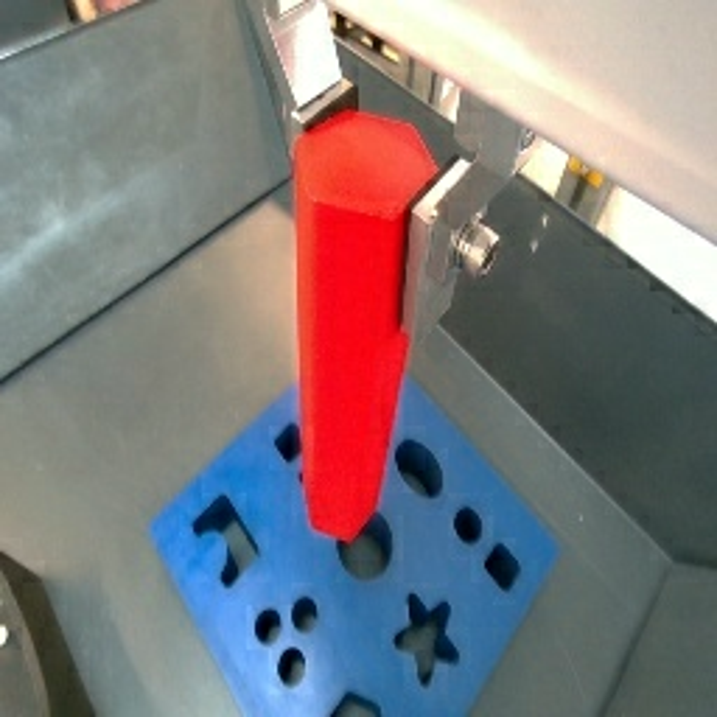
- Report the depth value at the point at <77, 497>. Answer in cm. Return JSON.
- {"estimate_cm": 39.6}
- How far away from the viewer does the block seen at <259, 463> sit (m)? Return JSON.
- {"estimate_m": 0.363}
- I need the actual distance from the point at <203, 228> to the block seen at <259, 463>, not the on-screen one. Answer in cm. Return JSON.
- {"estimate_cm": 28.8}
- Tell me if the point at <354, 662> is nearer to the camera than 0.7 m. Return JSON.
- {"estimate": true}
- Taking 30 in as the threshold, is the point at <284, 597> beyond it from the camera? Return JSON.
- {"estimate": false}
